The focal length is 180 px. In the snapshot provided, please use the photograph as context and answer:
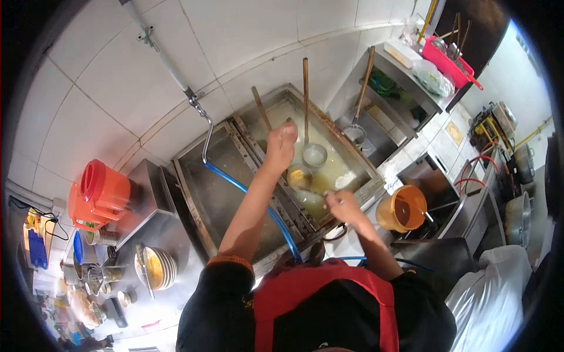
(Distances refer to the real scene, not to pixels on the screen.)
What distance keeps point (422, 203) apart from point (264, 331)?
134.3 centimetres

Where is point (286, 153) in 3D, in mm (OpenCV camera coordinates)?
(5, -44, 324)

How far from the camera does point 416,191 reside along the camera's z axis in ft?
3.750

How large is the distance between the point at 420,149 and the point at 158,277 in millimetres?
2246

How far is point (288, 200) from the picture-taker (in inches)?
23.49

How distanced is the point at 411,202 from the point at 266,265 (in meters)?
1.191

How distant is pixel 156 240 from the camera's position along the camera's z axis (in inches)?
22.21

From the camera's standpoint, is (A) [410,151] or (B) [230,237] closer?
(B) [230,237]

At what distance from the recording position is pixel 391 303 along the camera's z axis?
0.168 m

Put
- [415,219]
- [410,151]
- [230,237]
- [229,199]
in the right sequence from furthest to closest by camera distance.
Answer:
[410,151]
[415,219]
[229,199]
[230,237]

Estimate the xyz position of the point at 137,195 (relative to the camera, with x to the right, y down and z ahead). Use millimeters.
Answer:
(-578, 71, 541)

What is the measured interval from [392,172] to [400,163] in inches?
6.03

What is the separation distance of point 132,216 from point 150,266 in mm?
220

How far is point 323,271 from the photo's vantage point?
247 mm

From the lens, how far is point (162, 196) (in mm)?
696

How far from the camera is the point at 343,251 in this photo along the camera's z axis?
48.82 inches

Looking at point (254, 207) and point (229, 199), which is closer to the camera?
point (254, 207)

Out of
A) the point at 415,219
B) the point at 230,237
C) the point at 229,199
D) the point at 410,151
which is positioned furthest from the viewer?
the point at 410,151

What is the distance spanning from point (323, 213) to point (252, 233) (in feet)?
0.959

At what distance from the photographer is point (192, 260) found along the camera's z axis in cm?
54.4

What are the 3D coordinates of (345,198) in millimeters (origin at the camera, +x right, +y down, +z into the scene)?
(141, 47, 401)

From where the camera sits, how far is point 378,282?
0.722ft
